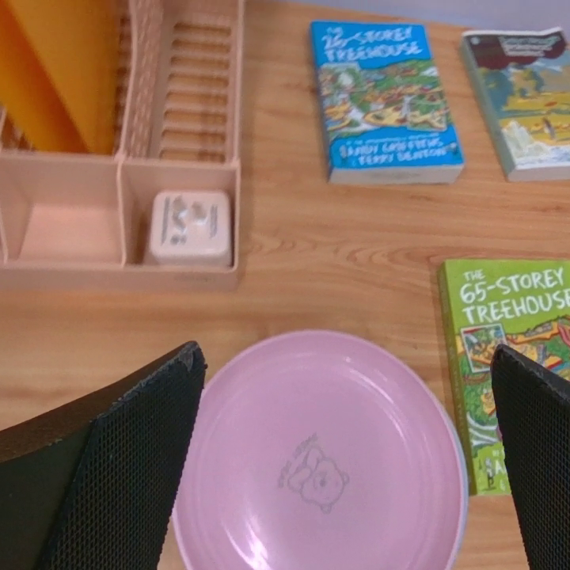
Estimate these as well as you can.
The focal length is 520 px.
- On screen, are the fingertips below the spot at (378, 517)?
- no
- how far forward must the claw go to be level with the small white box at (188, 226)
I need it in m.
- 0.196 m
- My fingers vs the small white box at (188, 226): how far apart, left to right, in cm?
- 12.0 cm left
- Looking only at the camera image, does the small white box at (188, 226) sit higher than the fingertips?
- yes
